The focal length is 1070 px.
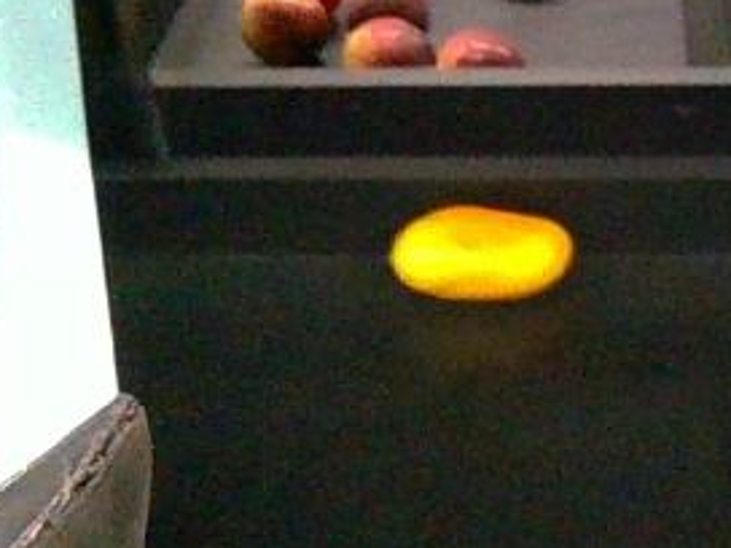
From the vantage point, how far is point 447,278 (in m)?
0.72

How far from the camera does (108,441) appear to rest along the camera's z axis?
94 mm

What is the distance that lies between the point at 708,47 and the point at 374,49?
296 mm

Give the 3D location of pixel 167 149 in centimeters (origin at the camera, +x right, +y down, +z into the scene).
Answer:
(-15.7, -10.2, 88.7)

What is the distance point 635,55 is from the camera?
957mm

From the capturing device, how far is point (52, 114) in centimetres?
23.4

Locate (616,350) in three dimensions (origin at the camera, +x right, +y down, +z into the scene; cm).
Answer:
(16.5, 5.0, 69.3)

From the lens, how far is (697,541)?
22.72 inches

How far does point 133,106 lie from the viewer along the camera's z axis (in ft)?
2.69

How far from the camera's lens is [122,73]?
2.605 ft

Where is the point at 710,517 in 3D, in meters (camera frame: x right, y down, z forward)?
(0.193, 0.136, 0.588)

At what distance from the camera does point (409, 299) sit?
0.75 meters

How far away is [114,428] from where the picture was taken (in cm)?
9.5
